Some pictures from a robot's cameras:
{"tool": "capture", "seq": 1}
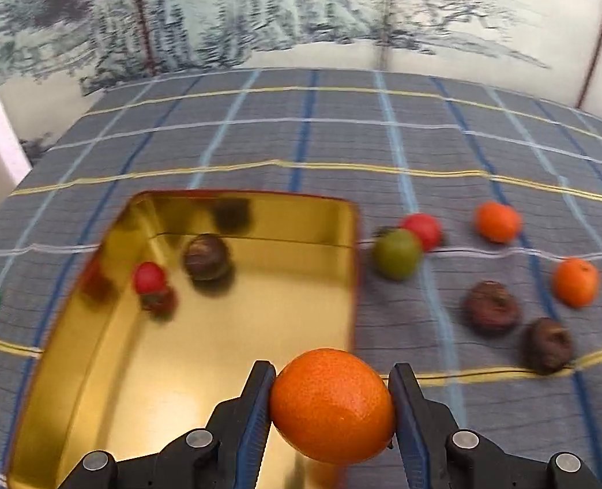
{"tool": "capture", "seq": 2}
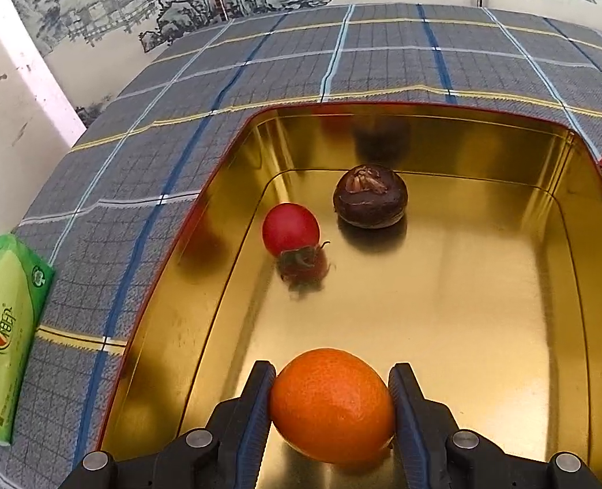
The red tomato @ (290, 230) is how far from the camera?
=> approximately 16.0 cm
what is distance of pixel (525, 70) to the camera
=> approximately 26.6 cm
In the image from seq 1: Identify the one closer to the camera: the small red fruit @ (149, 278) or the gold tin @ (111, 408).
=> the gold tin
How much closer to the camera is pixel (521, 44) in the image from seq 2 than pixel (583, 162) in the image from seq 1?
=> 7.5 cm
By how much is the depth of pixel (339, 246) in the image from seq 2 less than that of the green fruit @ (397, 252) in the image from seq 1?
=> 4.9 cm
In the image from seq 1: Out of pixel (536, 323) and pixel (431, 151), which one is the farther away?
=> pixel (431, 151)
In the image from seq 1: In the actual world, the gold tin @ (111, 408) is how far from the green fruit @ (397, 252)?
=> approximately 21.8 cm
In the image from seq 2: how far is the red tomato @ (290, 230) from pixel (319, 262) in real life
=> approximately 2.7 cm
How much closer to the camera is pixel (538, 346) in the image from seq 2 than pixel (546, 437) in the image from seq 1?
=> 3.3 cm
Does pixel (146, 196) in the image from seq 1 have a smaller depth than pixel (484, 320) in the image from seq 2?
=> no
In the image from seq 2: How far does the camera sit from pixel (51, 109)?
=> approximately 75.8 cm
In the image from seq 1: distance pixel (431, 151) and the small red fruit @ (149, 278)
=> approximately 31.4 cm
